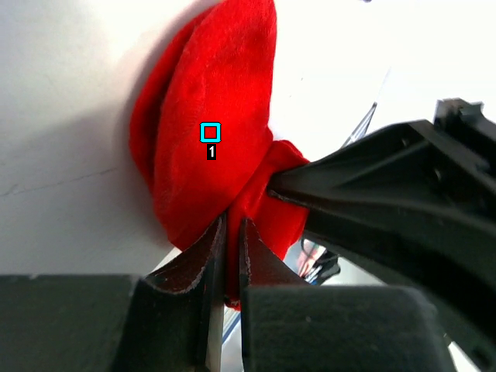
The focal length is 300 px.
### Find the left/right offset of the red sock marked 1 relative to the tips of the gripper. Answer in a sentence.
Laterally, the red sock marked 1 lies away from the gripper tips by 0.8 centimetres left.

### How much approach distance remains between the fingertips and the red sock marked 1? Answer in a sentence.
Looking down the gripper's axis, the fingertips are behind the red sock marked 1 by 0.7 centimetres.

